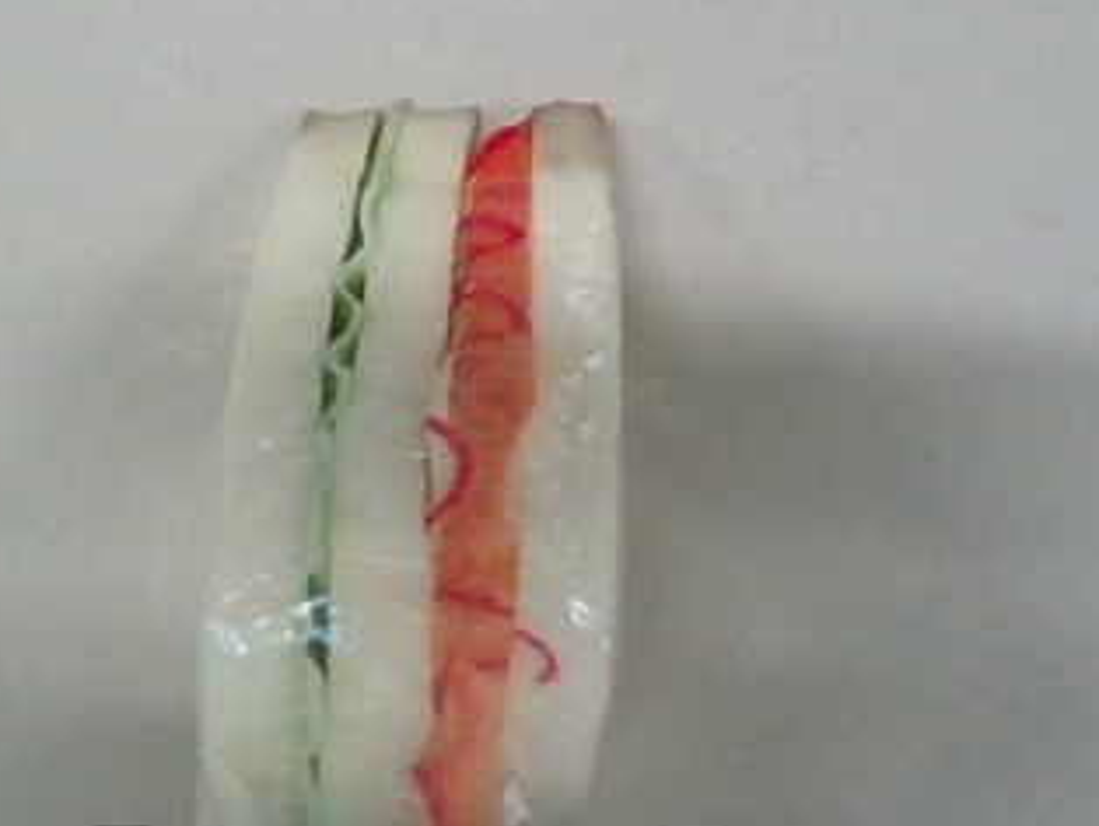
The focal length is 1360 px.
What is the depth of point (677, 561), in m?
0.225
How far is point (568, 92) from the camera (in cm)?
20.5
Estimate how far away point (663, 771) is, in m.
0.236
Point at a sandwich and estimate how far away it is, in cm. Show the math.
Location: (414, 645)
Edge pixels: (202, 678), (608, 700)
Size in the image = √((608 − 202)² + (700 − 678)²) = 407 px
Real size ≈ 4.5 cm
Depth = focal length × real size / size in the image = 1360 × 4.5 / 407 = 15.0 cm
